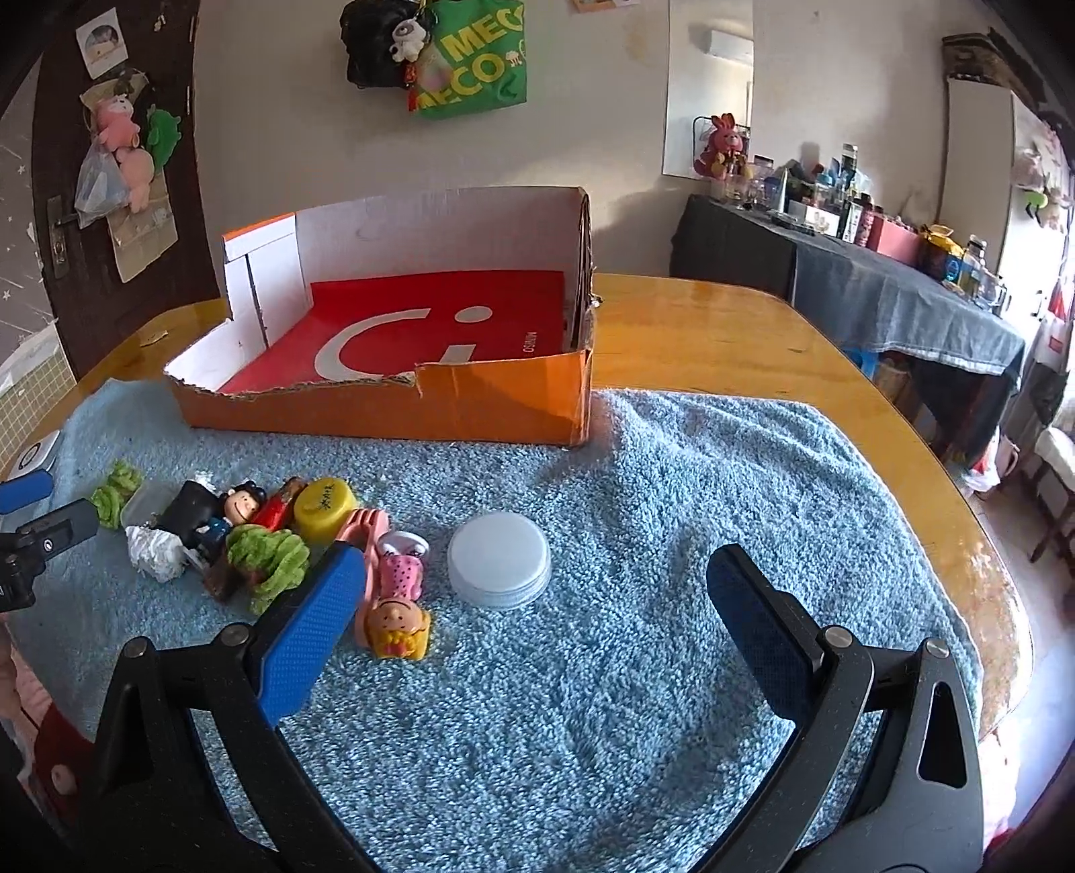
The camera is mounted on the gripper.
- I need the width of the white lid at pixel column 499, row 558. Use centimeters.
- About 3.7 cm, judging by the image.
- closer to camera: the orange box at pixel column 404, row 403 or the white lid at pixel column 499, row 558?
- The white lid is nearer.
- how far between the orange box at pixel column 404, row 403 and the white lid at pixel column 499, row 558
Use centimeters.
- roughly 8.7 cm
